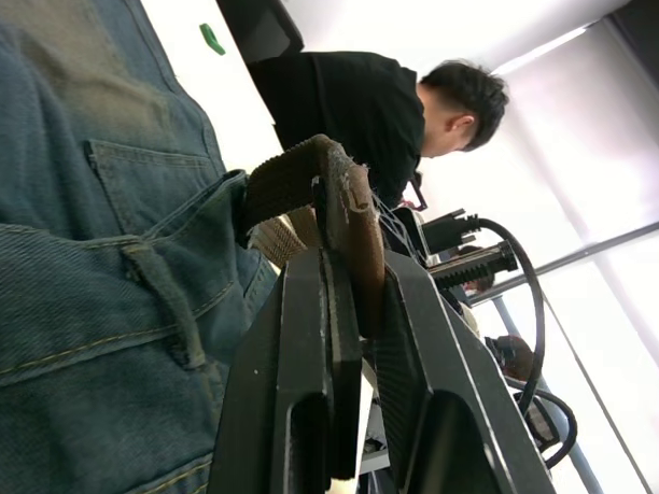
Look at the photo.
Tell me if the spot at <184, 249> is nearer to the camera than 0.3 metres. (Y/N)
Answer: Y.
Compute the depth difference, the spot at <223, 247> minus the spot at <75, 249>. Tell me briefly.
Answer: Close to 0.065 metres.
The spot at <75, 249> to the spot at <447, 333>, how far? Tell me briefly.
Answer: About 0.125 metres.
